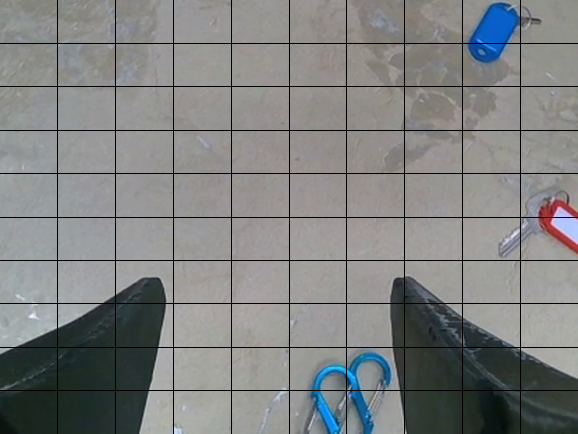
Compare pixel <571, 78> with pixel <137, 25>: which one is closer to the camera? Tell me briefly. Going with pixel <137, 25>.
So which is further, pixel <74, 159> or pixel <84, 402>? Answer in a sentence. It would be pixel <74, 159>.
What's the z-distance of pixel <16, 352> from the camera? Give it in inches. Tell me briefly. About 3.7 inches.
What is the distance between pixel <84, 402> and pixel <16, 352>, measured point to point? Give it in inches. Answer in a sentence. I get 0.6 inches.
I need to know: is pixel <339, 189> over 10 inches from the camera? yep
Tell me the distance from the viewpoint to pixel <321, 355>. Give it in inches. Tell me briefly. 11.4 inches from the camera.
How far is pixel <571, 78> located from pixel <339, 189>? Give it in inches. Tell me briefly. Estimated: 7.3 inches.
